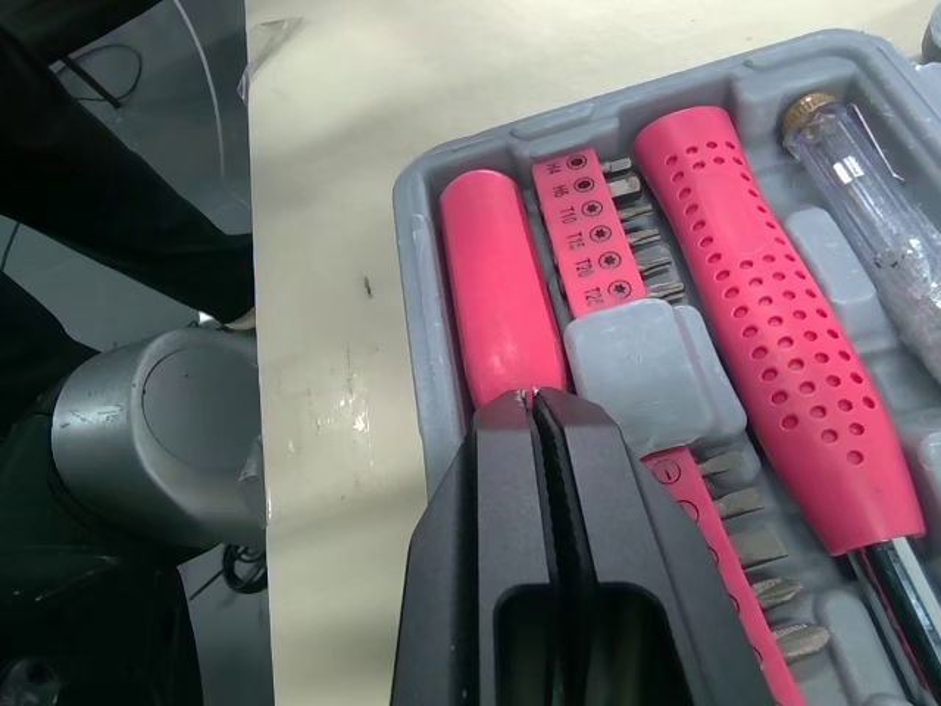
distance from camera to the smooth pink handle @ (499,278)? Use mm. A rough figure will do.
124 millimeters
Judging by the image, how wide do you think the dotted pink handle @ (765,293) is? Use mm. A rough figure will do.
22 millimeters
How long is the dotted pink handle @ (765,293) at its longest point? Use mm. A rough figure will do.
100 millimeters
